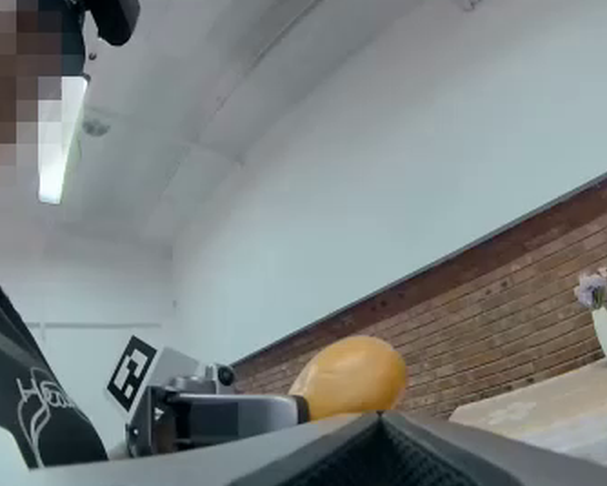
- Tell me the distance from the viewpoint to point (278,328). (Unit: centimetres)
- About 189.2 cm from the camera.
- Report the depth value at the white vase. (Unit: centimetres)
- Somewhere near 51.1 cm.
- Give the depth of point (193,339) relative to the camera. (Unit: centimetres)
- 282.0 cm from the camera.
